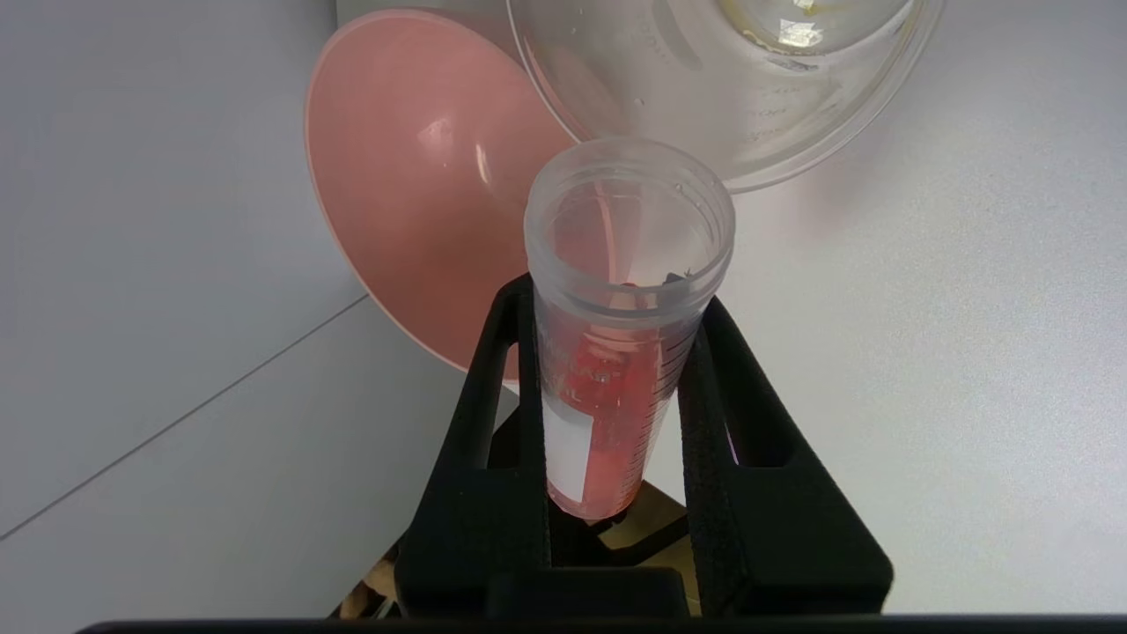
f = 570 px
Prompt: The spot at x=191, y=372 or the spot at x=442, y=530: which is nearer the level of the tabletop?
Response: The spot at x=191, y=372 is lower.

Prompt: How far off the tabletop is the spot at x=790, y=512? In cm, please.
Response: Its height is 17.0 cm.

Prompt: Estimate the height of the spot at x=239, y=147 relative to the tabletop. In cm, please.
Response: It's 7.2 cm up.

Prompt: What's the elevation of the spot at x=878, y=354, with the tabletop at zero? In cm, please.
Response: It's 0.0 cm up.

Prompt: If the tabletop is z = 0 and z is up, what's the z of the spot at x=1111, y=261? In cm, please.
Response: It's 0.0 cm up.

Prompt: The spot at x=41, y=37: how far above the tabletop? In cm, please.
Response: It's 13.4 cm up.

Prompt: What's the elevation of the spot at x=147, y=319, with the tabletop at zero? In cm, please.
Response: It's 14.2 cm up.

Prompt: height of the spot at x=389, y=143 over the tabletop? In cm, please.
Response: Its height is 4.7 cm.

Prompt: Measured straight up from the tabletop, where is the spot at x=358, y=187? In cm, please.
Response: It's 6.3 cm up.

